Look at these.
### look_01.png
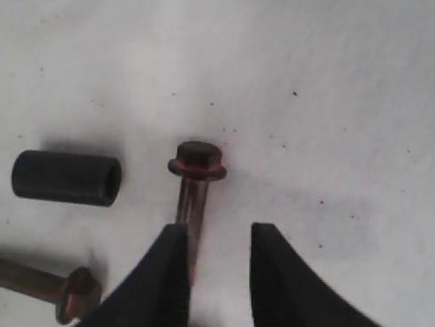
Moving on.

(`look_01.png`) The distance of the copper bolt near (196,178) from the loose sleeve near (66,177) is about 2 inches.
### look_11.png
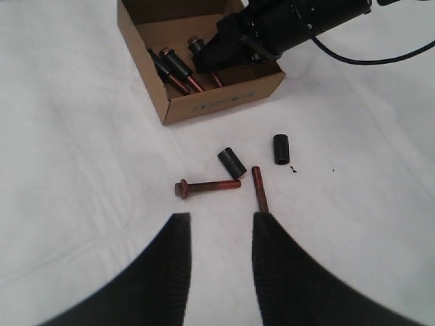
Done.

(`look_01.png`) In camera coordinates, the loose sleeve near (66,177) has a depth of 6 inches.
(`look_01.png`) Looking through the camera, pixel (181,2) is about 6 inches away.
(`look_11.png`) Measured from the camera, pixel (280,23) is 12 inches away.
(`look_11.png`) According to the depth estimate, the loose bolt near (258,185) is 15 inches from the camera.
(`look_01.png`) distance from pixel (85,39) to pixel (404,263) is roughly 6 inches
